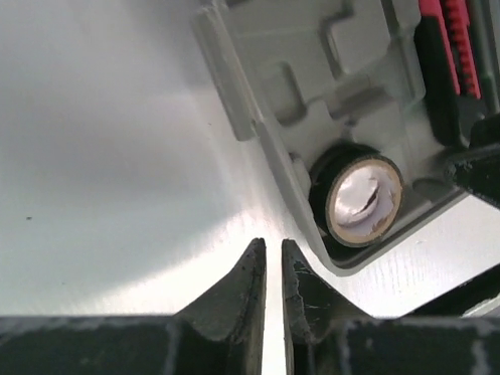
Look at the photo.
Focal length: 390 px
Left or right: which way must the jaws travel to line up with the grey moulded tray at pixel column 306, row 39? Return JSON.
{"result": "right"}
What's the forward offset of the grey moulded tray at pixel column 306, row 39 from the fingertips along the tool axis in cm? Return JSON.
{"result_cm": 7.0}
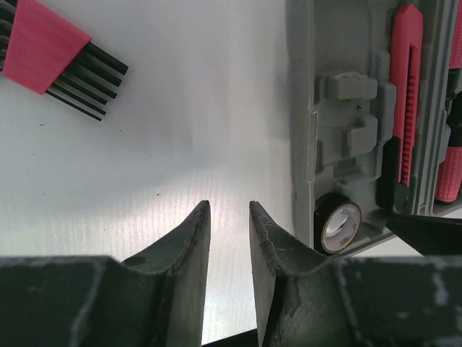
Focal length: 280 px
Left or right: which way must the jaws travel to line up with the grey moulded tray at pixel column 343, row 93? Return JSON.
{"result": "right"}
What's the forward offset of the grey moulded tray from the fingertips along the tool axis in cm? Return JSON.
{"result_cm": 7.3}
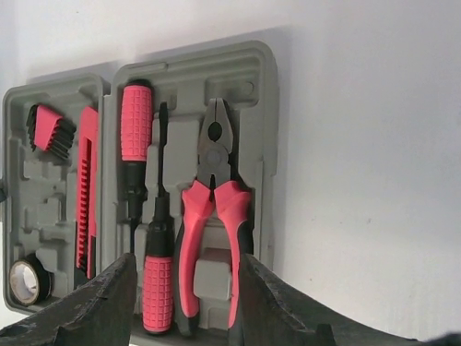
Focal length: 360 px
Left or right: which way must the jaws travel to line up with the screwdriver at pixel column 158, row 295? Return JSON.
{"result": "left"}
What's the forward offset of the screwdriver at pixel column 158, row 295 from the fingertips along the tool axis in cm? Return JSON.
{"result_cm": 3.5}
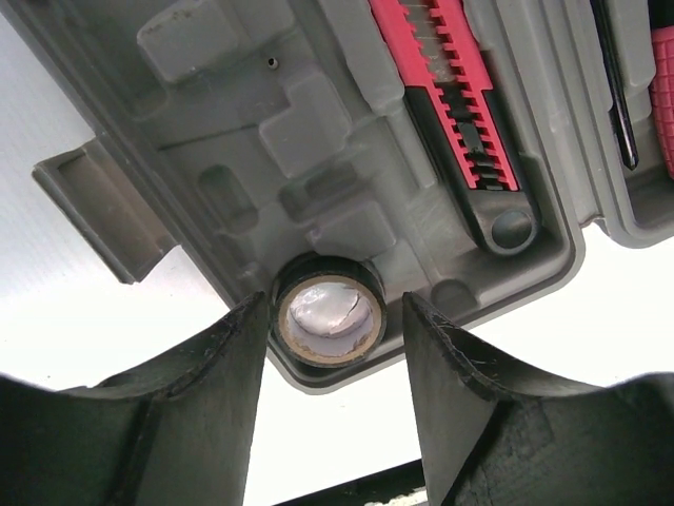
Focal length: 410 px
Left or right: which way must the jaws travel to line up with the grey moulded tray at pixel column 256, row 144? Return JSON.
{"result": "left"}
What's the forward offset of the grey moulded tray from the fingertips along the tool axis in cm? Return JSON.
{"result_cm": 3.5}
